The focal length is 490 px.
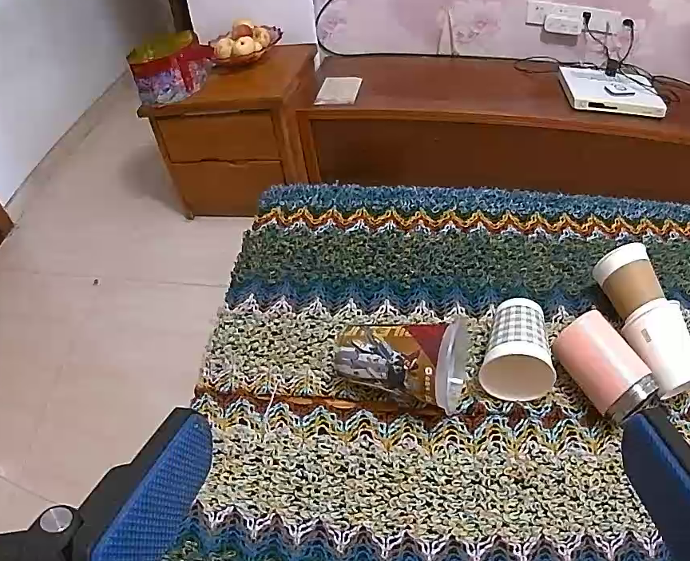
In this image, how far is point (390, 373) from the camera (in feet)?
1.392

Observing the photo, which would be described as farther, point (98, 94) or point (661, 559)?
point (98, 94)

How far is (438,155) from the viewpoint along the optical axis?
1.434 metres

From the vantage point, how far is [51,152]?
204.1 centimetres

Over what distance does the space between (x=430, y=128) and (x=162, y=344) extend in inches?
39.12

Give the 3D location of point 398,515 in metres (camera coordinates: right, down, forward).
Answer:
(0.041, 0.204, 0.392)

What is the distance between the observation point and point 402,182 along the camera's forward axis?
5.090ft

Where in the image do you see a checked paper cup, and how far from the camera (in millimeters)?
(517, 349), 402 millimeters

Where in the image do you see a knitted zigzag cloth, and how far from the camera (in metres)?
[410,497], 0.401 metres

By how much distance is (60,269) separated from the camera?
5.285ft

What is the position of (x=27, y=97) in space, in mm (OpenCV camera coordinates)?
(-1519, -828, 1835)

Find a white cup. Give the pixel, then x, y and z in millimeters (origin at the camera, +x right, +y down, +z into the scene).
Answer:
(664, 345), at (303, 65, 395)

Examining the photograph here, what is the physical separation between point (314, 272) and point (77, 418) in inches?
41.33

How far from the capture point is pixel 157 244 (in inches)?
63.71

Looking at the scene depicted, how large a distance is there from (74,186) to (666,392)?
2.242 m

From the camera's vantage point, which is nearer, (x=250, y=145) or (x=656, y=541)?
(x=656, y=541)

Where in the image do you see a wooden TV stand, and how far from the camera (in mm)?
[537,131], 1287 mm

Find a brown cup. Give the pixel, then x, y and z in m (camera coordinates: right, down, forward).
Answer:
(628, 278), at (0.295, -0.001, 0.452)

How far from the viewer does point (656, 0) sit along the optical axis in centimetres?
119.5

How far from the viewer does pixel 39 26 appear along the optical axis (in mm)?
1769

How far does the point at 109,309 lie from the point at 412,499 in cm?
133.8

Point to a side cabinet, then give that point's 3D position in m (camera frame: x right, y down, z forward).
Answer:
[218,131], at (-0.381, -0.432, 1.371)
